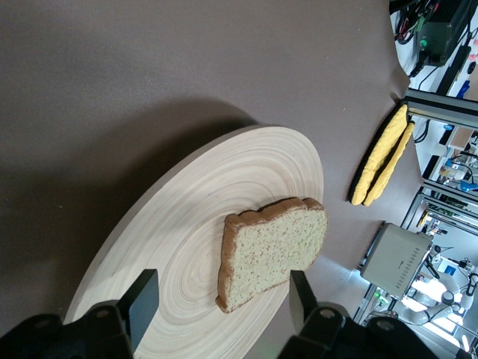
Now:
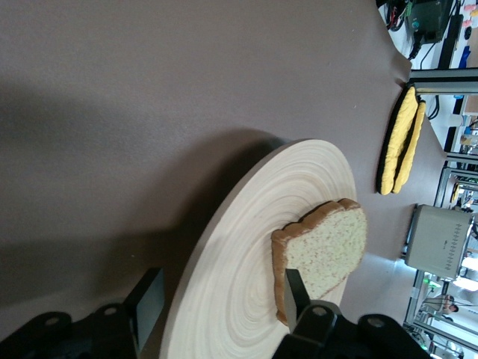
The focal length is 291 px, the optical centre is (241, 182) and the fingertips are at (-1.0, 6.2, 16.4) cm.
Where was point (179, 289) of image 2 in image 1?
[100, 251]
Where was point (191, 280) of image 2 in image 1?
[117, 244]
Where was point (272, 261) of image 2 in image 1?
[222, 245]
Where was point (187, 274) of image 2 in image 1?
[113, 236]
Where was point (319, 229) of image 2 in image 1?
[276, 222]
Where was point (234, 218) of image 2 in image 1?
[183, 190]
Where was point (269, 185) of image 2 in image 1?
[230, 164]
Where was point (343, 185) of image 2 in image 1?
[312, 184]
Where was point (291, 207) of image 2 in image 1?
[252, 194]
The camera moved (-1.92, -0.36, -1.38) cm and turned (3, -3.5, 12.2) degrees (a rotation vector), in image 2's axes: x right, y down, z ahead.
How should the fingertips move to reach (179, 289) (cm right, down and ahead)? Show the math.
Match in image 1: (100, 251)
Lens distortion: small
With the camera's turn undone = (100, 251) rotated by (-3, 3.5, -12.2) degrees = (138, 292)
Parallax in x = 138 − 179 = -41 px
Pixels from centre = 138 − 241 = -103 px
Depth = (focal length × move right − pixels from centre × move ahead) ÷ parallax = (291 × (-1.92) − (-103) × (-1.38)) ÷ (-41) = (-558.72 − 142.14) ÷ (-41) = -700.86 ÷ (-41) = 17.1 cm
Right of the camera = (x − centre x) × depth ÷ focal length = (179 − 241) × 17.1 ÷ 291 = -3.6 cm
Down from the camera = (y − centre y) × depth ÷ focal length = (289 − 182) × 17.1 ÷ 291 = 6.3 cm
Offset = (right, down, depth) − fingertips = (-3.6, 6.3, 17.1) − (-1.0, 6.2, 16.4) = (-2.6, 0.1, 0.7) cm
Would the fingertips close on that exact spot? maybe
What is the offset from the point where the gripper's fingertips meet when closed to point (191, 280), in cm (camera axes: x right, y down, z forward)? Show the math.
Match in image 1: (117, 244)
Lens distortion: small
With the camera's turn undone = (117, 244) rotated by (-3, 3.5, -12.2) degrees = (153, 281)
Parallax in x = 153 − 191 = -38 px
Pixels from centre = 153 − 241 = -88 px
Depth = (focal length × move right − pixels from centre × move ahead) ÷ parallax = (291 × (-1.92) − (-88) × (-1.38)) ÷ (-38) = (-558.72 − 121.44) ÷ (-38) = -680.16 ÷ (-38) = 17.9 cm
Right of the camera = (x − centre x) × depth ÷ focal length = (191 − 241) × 17.9 ÷ 291 = -3.1 cm
Down from the camera = (y − centre y) × depth ÷ focal length = (280 − 182) × 17.9 ÷ 291 = 6.0 cm
Offset = (right, down, depth) − fingertips = (-3.1, 6.0, 17.9) − (-1.0, 6.2, 16.4) = (-2.1, -0.2, 1.5) cm
Would the fingertips close on that exact spot? maybe
